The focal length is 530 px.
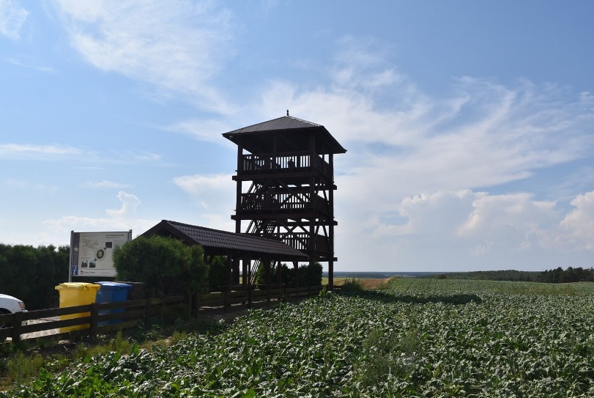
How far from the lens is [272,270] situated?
1117 inches

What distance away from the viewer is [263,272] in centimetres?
2807

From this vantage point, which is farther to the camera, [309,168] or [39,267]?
[309,168]

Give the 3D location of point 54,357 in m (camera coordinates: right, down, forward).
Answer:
(-4.66, 3.04, 10.23)

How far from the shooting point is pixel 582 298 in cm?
3047

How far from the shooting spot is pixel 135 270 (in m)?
15.7

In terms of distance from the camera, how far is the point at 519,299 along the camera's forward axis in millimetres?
27336

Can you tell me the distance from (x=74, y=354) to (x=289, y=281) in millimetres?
18910

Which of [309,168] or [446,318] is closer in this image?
[446,318]

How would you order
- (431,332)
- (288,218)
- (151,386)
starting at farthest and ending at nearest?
(288,218) > (431,332) > (151,386)

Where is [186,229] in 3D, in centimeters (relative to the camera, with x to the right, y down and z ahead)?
(-376, 105, 1814)

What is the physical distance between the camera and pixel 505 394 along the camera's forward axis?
7.42 metres

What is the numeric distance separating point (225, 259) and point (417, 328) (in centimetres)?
1285

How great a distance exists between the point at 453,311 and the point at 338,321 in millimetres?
5564

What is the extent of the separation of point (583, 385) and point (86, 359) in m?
8.53

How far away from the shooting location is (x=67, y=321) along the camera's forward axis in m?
11.9

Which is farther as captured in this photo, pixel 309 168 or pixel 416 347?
pixel 309 168

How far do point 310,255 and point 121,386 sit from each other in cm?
2183

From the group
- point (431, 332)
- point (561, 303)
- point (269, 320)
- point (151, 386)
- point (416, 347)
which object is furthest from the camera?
point (561, 303)

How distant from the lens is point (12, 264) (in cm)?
1943

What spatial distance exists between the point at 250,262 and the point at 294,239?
511 cm

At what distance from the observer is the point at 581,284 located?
67161mm

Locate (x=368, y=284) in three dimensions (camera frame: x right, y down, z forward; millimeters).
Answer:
(7332, 8775, 55004)
